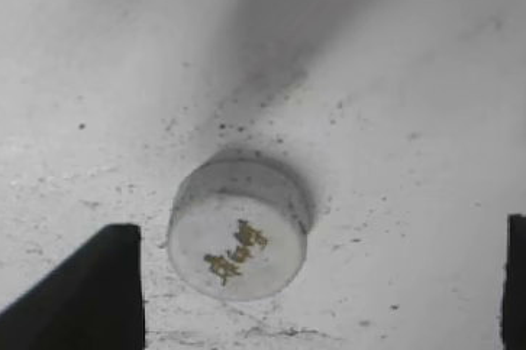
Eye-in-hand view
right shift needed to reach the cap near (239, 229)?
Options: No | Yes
No
